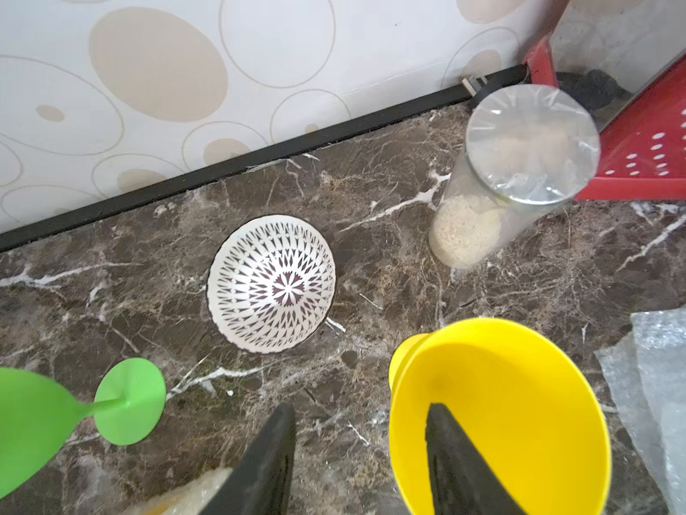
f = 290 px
(1) How do point column 165, row 357 and point column 406, row 91 compare, which is closer to the camera? Format: JSON
Solution: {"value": "point column 165, row 357"}
(2) What's the distance from my viewpoint to the small white lattice bowl near column 271, row 283 in inches? No need to be exact. Format: JSON
Solution: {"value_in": 12}
(3) Point column 311, row 195 closer than 8.7 inches to the lens? Format: JSON
Solution: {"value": false}
